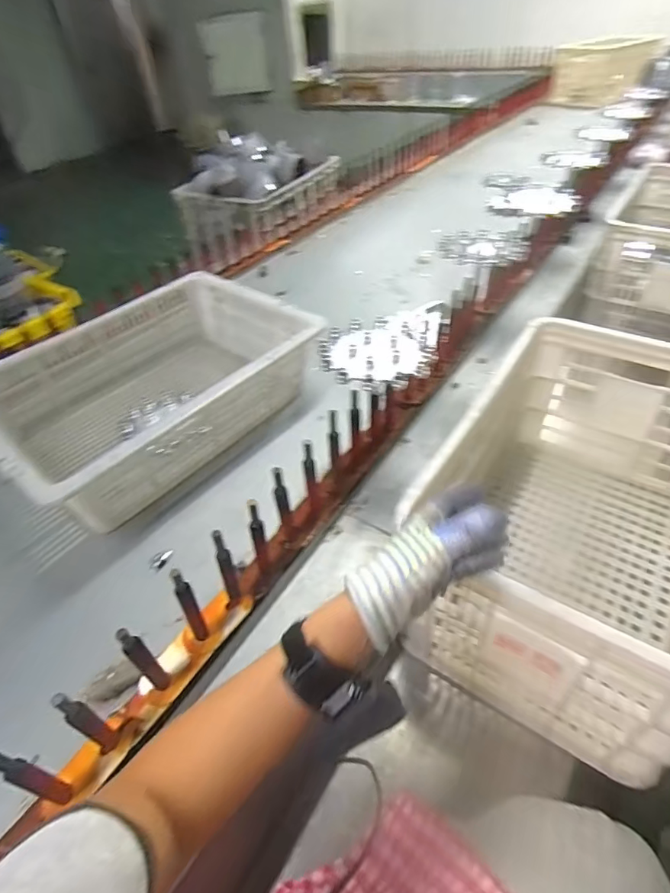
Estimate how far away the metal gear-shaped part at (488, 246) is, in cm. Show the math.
Edge pixels: (436, 248), (526, 248)
Physical span ≈ 16.4 cm
Apparent span = 526 - 436 = 90 px
Focal length ≈ 480 px
Depth = focal length * physical span / apparent span = 480 * 16.4 / 90 = 87.5 cm
